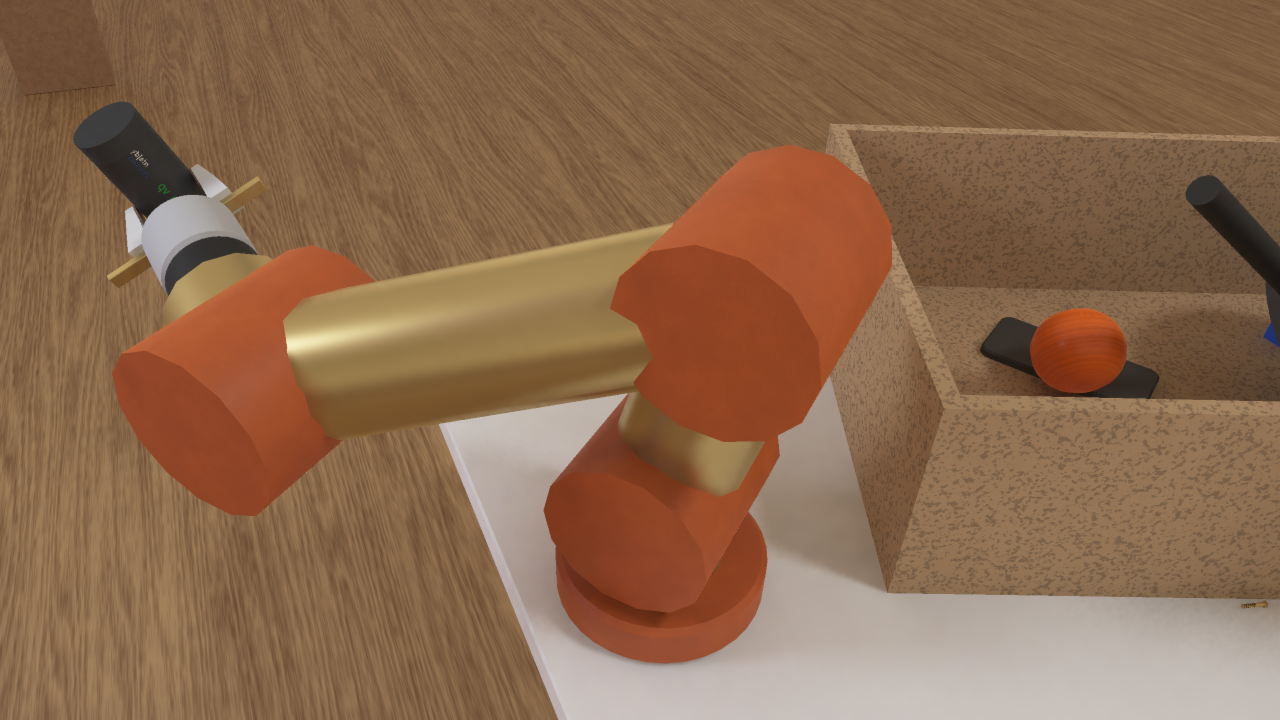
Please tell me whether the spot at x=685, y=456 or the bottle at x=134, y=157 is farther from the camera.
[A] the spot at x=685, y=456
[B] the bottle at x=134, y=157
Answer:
[B] the bottle at x=134, y=157
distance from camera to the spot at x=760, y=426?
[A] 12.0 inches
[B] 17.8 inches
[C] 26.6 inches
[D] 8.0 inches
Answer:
[B] 17.8 inches
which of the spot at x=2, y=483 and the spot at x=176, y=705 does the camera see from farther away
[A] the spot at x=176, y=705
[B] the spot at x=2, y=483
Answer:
[B] the spot at x=2, y=483
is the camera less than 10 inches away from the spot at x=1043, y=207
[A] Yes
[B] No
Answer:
[B] No
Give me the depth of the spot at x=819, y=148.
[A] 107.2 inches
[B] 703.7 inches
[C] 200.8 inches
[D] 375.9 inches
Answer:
[A] 107.2 inches
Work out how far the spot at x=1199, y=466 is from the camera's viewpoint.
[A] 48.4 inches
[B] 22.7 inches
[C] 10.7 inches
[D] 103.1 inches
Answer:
[B] 22.7 inches
